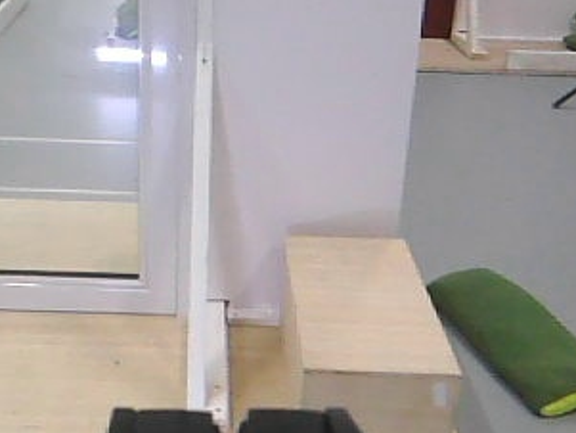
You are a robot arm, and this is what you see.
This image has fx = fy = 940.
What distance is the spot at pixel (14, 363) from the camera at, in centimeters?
~173.4 cm
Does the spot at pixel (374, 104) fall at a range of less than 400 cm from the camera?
yes
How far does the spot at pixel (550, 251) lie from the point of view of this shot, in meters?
~2.435 m
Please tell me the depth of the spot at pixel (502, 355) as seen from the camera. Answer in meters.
~1.894 m
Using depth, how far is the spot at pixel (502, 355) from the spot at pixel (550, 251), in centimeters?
~61.9 cm
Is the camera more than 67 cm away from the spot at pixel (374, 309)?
yes
